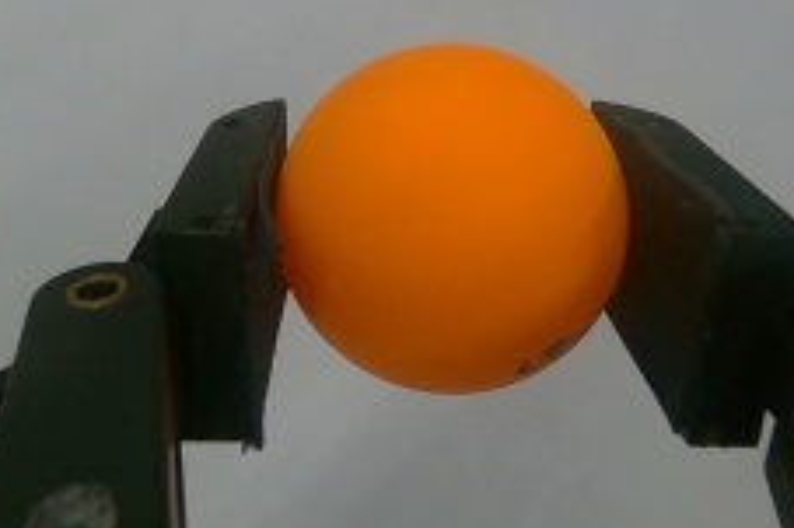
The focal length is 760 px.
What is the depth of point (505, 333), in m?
0.08
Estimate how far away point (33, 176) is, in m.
0.21
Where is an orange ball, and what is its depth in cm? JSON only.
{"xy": [449, 187], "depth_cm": 8.2}
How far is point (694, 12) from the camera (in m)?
0.27
